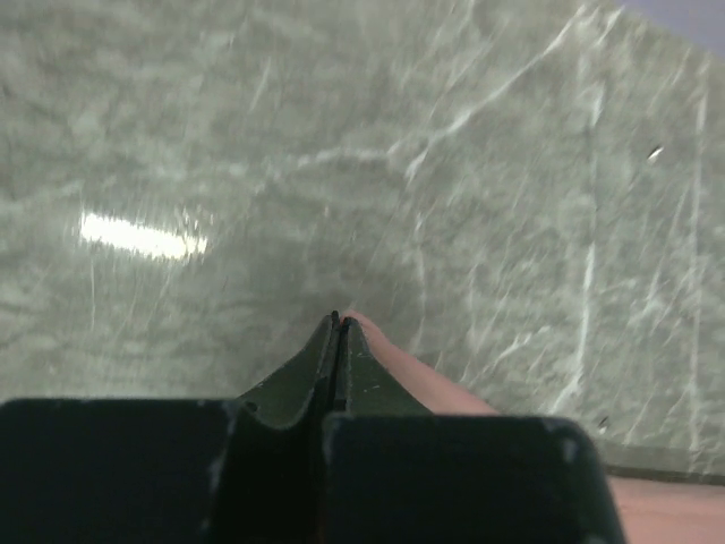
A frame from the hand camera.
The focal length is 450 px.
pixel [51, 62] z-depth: 203 mm
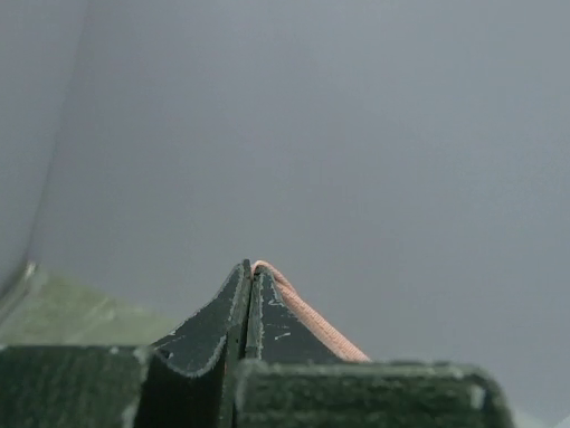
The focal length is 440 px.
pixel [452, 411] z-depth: 31 mm
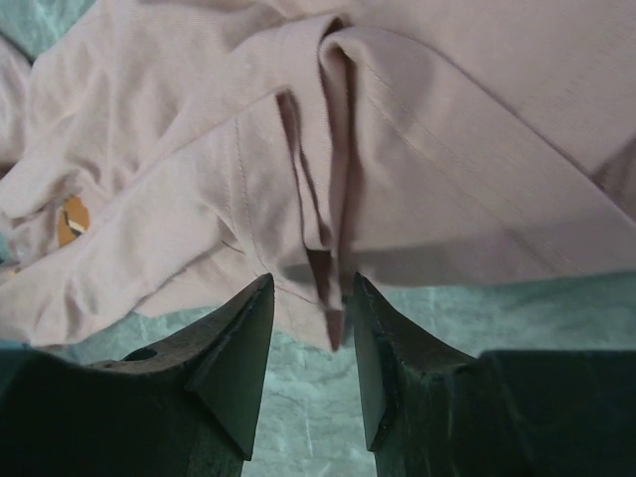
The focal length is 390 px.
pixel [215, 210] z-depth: 152 mm
